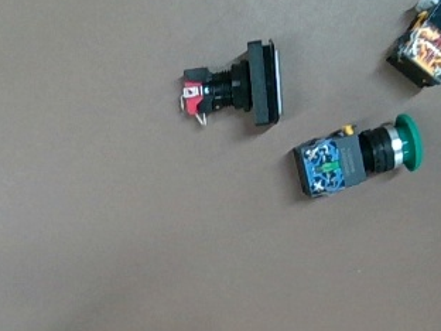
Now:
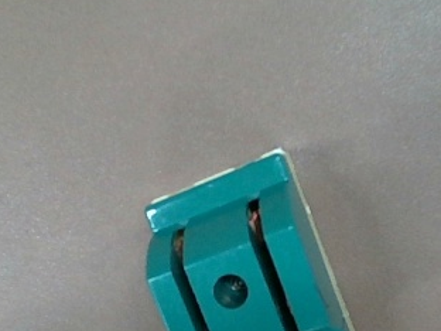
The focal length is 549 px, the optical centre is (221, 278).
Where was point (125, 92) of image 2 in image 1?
out of view
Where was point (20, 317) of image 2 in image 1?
out of view
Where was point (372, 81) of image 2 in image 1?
[145, 324]
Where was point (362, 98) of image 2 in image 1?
[142, 330]
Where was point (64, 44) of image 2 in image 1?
[5, 313]
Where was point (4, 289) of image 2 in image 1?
out of view
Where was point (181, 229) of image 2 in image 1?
out of view
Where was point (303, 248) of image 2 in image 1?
out of view
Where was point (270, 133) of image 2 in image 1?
out of view
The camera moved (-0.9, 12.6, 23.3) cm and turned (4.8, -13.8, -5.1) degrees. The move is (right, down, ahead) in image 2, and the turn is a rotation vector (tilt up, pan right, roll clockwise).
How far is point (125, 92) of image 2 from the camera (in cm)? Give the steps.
In image 1: out of view, so can't triangulate
Depth ≈ 17.8 cm
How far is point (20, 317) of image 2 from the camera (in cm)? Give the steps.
In image 1: out of view, so can't triangulate
Depth ≈ 19.8 cm
